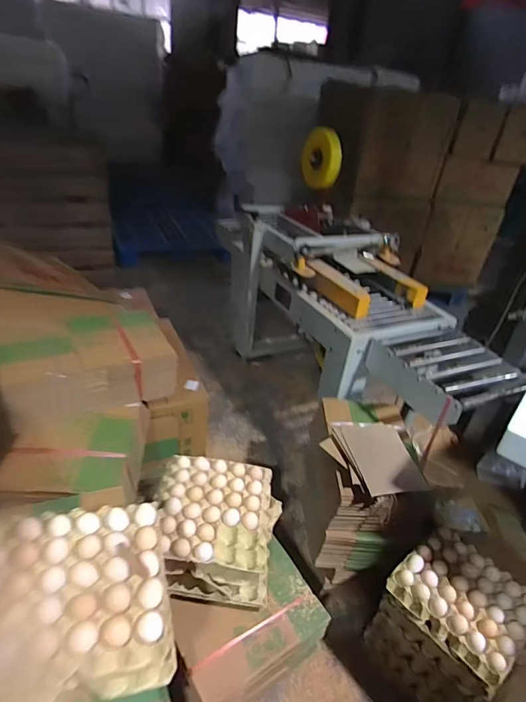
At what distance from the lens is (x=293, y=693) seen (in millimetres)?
1163

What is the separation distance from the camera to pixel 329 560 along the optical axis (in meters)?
1.31

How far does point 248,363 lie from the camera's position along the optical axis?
2.35 m

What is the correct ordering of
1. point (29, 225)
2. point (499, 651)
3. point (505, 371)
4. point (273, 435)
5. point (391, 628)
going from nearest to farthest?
point (499, 651)
point (391, 628)
point (505, 371)
point (29, 225)
point (273, 435)

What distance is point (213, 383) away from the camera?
213.8cm

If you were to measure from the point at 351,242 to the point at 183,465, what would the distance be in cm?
111.3

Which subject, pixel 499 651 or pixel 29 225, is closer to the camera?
pixel 499 651

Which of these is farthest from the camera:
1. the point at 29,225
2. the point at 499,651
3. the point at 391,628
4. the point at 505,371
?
the point at 29,225

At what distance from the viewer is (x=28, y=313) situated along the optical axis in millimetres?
1154

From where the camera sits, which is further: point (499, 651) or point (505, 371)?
point (505, 371)

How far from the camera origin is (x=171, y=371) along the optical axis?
4.141 feet

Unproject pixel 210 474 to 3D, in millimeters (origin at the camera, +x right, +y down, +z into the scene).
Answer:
(-139, 325, 1123)

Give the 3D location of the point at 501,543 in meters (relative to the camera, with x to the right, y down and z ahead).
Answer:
(0.804, 0.649, 1.445)

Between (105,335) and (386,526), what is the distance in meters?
0.94

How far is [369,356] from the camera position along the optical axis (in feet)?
4.86

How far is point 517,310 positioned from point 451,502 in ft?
2.44

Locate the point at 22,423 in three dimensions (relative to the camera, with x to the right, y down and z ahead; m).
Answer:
(-0.598, 0.180, 1.066)

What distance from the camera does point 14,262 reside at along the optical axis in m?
1.53

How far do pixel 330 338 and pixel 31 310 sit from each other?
94.8cm

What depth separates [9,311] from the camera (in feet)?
3.72

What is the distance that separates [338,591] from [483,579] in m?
0.44

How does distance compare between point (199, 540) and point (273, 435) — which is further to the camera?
point (273, 435)

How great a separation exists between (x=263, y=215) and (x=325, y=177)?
41.5 cm
